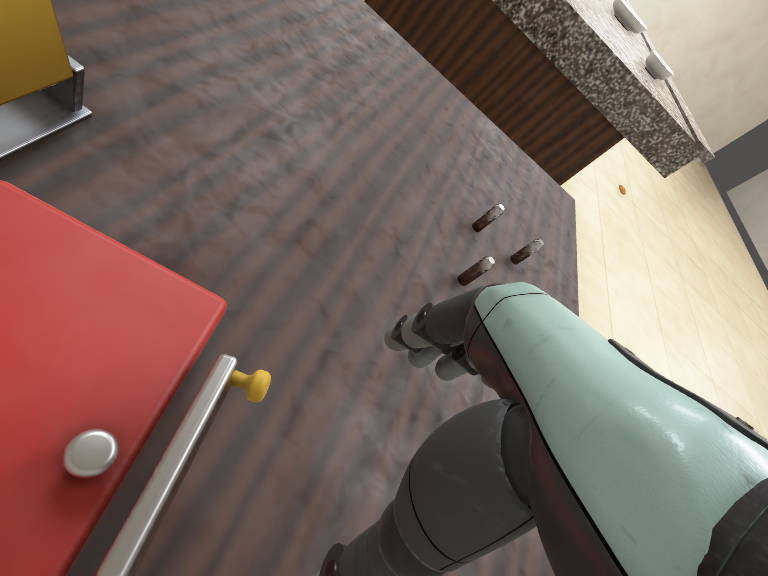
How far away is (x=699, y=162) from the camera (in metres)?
8.401

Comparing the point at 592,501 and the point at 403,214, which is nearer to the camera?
the point at 592,501

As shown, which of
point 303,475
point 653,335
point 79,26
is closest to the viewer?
point 303,475

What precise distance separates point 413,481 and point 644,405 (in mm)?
56

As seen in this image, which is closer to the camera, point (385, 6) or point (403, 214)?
point (403, 214)

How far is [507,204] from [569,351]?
0.661 metres

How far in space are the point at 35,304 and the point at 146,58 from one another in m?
0.320

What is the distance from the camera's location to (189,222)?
1.161 feet

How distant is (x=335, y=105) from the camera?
0.562 meters

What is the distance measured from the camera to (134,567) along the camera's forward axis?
0.573 ft

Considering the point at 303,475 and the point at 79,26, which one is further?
the point at 79,26

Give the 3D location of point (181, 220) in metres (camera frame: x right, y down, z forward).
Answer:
(-0.171, -0.057, 0.350)

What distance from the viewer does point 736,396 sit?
3220 mm

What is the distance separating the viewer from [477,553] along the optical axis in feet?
0.322

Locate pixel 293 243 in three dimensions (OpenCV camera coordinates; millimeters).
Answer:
(-89, -44, 407)

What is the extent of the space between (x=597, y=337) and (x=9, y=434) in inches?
9.20

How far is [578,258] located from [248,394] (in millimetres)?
2902

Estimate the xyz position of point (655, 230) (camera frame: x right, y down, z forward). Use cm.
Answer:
(272.1, -57.6, 416.2)

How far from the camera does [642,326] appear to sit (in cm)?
283.7

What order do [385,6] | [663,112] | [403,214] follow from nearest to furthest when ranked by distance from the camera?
[403,214] < [663,112] < [385,6]

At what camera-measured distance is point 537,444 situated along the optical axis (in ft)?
0.271

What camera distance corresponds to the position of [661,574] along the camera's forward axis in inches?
2.27

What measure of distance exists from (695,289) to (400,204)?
4.533 metres
